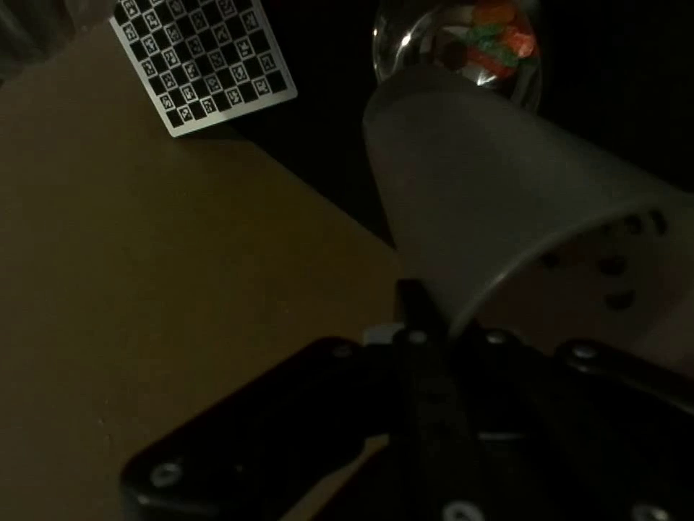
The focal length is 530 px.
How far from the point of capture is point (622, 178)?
13.9 centimetres

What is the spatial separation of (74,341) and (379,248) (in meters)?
0.31

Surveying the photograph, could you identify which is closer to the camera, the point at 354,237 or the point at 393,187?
the point at 393,187

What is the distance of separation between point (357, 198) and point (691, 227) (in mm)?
413

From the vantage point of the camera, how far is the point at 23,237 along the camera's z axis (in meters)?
0.52

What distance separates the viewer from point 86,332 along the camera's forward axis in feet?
1.55

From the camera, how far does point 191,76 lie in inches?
23.01

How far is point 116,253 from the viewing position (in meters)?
0.53

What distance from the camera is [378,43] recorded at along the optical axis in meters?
0.35

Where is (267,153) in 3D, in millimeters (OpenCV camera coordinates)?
(-97, -130, 640)

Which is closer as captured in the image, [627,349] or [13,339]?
[627,349]

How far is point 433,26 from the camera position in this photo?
1.109 ft

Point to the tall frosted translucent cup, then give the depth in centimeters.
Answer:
(510, 166), 15.4 centimeters

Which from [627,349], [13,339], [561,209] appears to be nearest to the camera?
[561,209]

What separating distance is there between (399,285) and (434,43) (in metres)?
0.24

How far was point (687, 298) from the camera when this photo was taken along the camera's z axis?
17.7cm

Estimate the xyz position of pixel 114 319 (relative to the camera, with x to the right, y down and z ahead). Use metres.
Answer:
(-0.217, 0.055, 0.487)

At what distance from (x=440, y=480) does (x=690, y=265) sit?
140 mm
